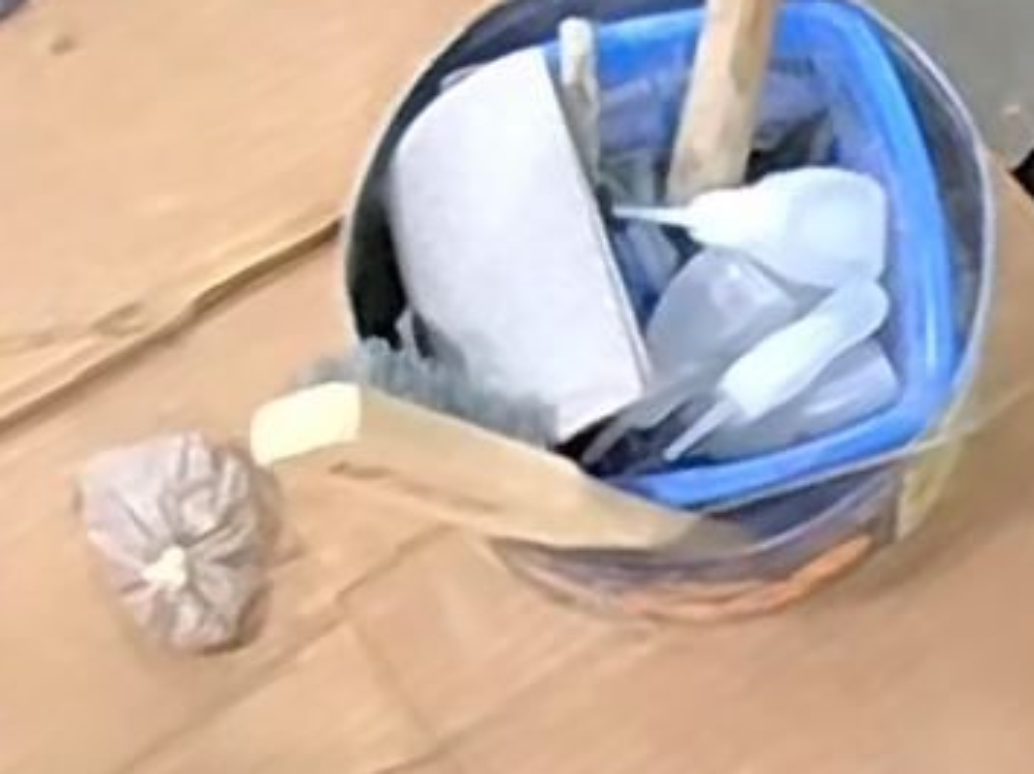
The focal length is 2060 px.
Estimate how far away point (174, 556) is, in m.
0.62
